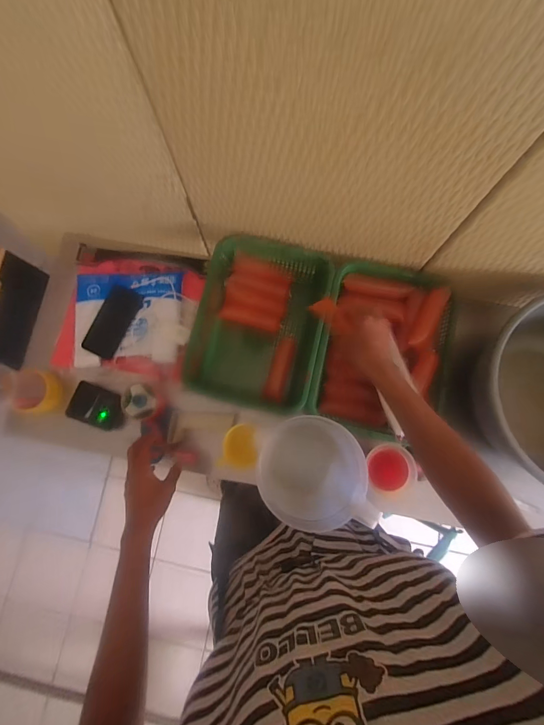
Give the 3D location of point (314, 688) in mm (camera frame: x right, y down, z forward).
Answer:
(33, 254, 254)

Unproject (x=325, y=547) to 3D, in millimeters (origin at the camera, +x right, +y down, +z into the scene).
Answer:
(85, 292, 518)

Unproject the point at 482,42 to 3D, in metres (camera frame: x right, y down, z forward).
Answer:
(0.197, -0.299, 0.306)

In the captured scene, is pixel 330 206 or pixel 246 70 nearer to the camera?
pixel 246 70

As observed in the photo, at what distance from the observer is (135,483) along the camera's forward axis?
53.8cm

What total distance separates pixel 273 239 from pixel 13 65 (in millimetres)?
474

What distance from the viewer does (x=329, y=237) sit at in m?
0.672

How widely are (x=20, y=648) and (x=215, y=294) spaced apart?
6.369 feet

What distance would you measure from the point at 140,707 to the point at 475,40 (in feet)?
2.679

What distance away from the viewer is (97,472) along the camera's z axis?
182.5cm

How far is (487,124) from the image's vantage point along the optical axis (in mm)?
376

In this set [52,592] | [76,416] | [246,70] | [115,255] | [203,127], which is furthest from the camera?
[52,592]

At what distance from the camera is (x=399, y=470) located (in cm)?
60.8

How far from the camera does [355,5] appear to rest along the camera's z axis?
0.307m

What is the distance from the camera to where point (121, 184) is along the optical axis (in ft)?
2.192

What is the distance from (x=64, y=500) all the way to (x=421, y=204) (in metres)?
2.059

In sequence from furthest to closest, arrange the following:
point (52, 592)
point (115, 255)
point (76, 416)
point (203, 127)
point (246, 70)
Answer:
point (52, 592) → point (115, 255) → point (76, 416) → point (203, 127) → point (246, 70)

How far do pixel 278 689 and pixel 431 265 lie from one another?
2.259 ft

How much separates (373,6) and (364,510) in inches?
22.36

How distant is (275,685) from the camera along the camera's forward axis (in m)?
0.266

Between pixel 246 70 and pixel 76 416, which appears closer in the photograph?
pixel 246 70

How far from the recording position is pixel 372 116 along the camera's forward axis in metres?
0.405

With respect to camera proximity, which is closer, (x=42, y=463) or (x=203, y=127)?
(x=203, y=127)
